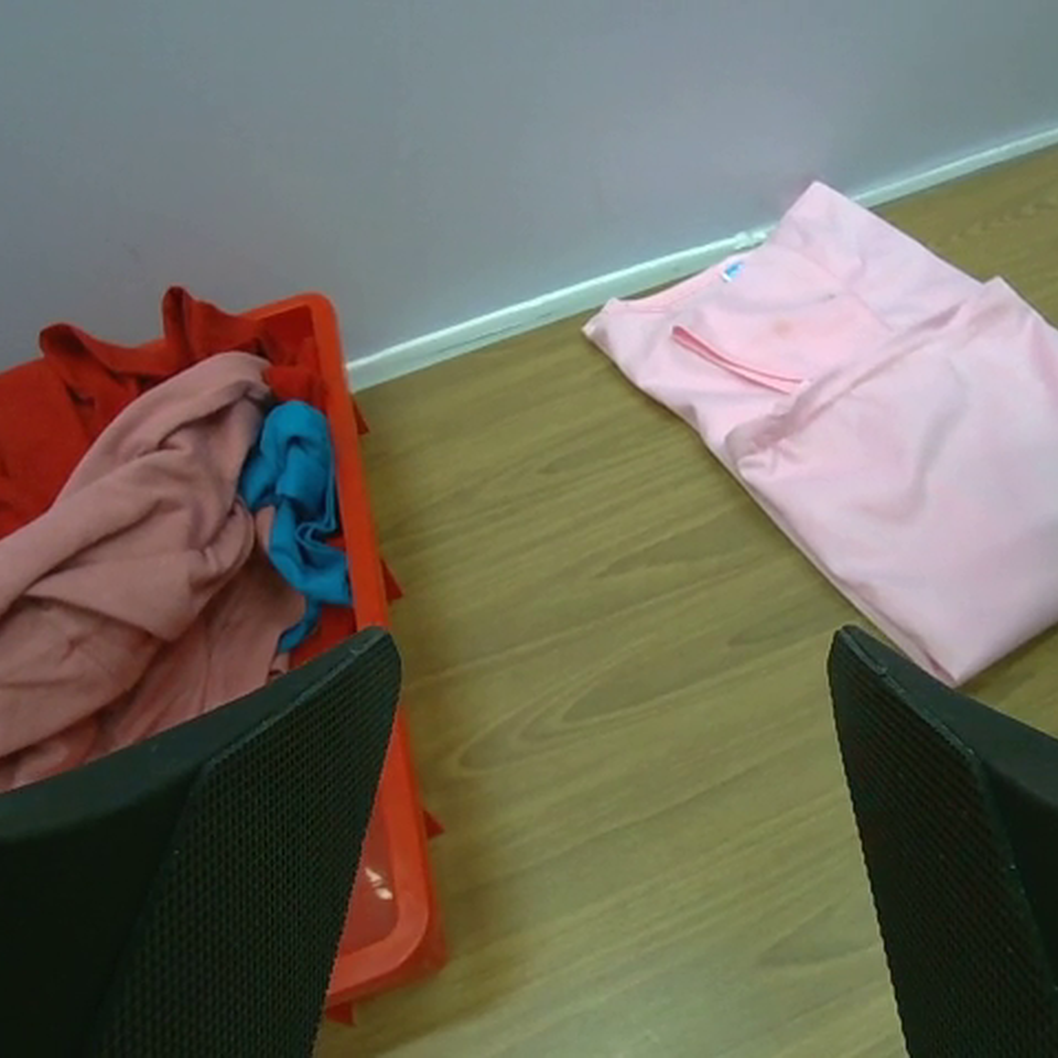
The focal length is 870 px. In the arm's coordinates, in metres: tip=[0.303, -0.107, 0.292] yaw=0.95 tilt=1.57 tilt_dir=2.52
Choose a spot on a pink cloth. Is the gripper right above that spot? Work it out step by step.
Pink cloth: pixel (959, 463)
Going straight down, the gripper lands at: (714, 1001)
Gap right in the picture ≈ 0.157 m
Gap up in the picture ≈ 0.266 m
Picture right, in the arm's axes = (cos(yaw), sin(yaw)) = (cos(0.95), sin(0.95)) = (0.582, 0.813)
Picture up, in the arm's axes = (-sin(yaw), cos(yaw)) = (-0.813, 0.582)
Move = gap right × picture right + gap up × picture up = 0.157 × (0.582, 0.813) + 0.266 × (-0.813, 0.582) = (-0.125, 0.282) m
New position = tip + move = (0.303, -0.107) + (-0.125, 0.282) = (0.178, 0.175) m
Length of the move = √((-0.125)² + 0.282²) = 0.308 m
Lined up (within 0.02 m)? 0.308 ≥ 0.02, so no
